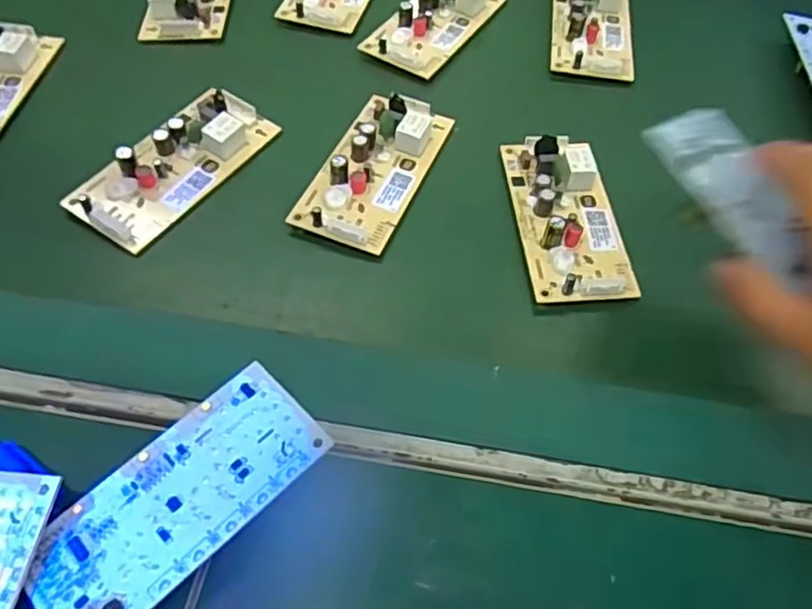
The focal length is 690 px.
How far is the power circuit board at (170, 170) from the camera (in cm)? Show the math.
Edges: (95, 230), (245, 101)
Physical size ~ 11.2 cm
Apparent size = sqrt((245 - 95)**2 + (230 - 101)**2) = 198 px
Distance = focal length * physical size / apparent size = 690 * 11.2 / 198 = 39.0 cm
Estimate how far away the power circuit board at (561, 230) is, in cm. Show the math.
Edges: (547, 135), (589, 302)
Physical size ~ 9.4 cm
Apparent size = sqrt((589 - 547)**2 + (302 - 135)**2) = 172 px
Distance = focal length * physical size / apparent size = 690 * 9.4 / 172 = 37.7 cm
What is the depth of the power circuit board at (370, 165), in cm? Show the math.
Edges: (416, 98), (334, 242)
Physical size ~ 9.5 cm
Apparent size = sqrt((416 - 334)**2 + (242 - 98)**2) = 166 px
Distance = focal length * physical size / apparent size = 690 * 9.5 / 166 = 39.5 cm
